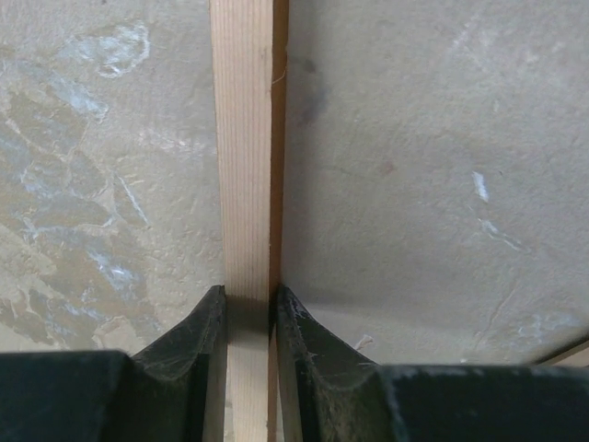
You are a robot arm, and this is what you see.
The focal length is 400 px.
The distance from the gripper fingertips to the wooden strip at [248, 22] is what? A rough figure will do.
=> roughly 0.09 metres
